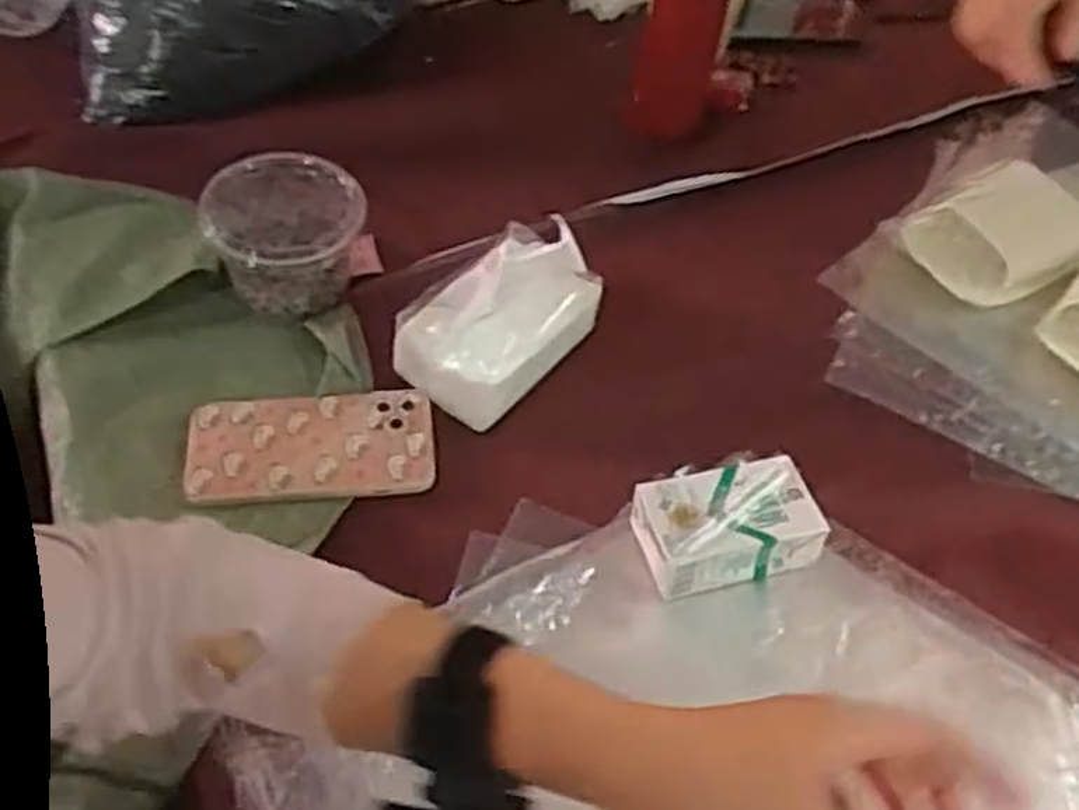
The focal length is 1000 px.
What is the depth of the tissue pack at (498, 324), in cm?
69.9
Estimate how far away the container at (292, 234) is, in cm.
74.8
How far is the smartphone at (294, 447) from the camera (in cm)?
68.2
